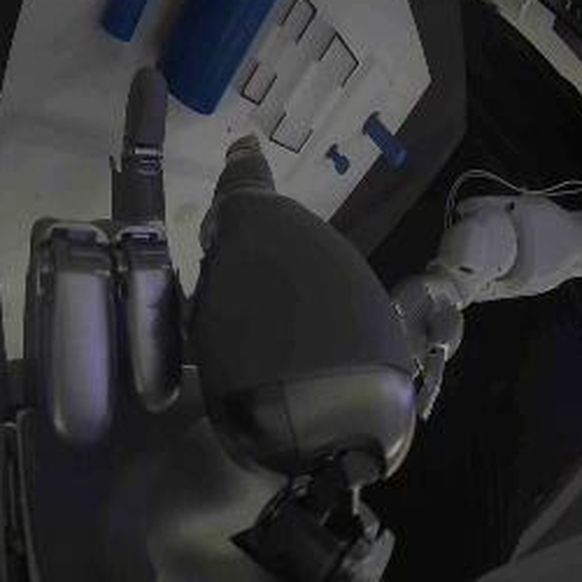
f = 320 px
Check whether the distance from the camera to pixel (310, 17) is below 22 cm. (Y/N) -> Y.
